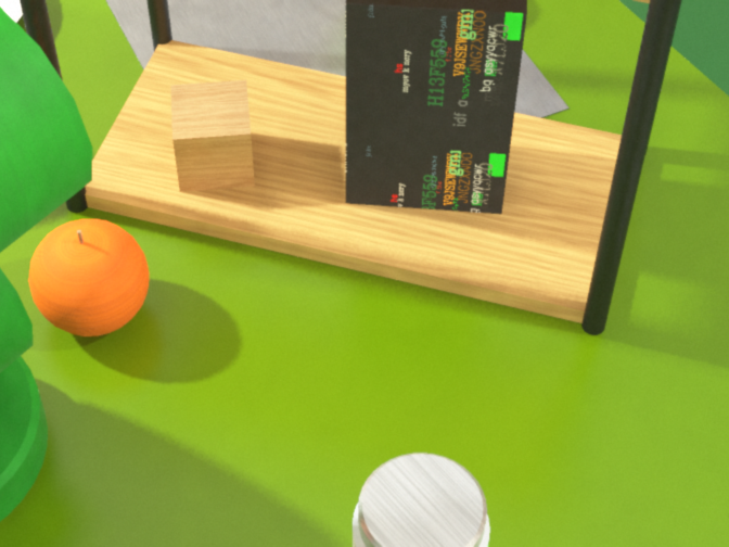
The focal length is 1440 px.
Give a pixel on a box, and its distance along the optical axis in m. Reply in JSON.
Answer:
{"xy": [431, 101], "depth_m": 0.858}

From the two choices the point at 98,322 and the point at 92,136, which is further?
the point at 92,136

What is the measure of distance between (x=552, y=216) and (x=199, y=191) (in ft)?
0.758

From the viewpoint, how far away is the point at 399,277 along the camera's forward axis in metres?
0.911

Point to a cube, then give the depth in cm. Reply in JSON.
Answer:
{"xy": [212, 136], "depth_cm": 90.6}

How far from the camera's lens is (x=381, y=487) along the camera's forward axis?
2.258 ft

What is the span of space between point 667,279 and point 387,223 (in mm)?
182

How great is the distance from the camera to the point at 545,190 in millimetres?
945

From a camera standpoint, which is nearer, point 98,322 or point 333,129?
point 98,322

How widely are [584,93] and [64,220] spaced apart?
0.373m

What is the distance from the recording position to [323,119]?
0.984m

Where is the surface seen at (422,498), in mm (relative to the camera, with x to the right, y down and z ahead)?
(28, 107, 685)

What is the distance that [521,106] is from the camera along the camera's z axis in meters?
1.011

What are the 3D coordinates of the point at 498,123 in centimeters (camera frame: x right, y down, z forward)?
(8.1, -9.1, 86.7)

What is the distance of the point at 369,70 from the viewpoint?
0.842m

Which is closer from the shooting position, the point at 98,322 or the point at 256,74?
the point at 98,322

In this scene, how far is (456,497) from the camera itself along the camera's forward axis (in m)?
0.685

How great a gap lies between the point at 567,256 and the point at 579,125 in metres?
0.132

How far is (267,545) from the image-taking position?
0.796 m
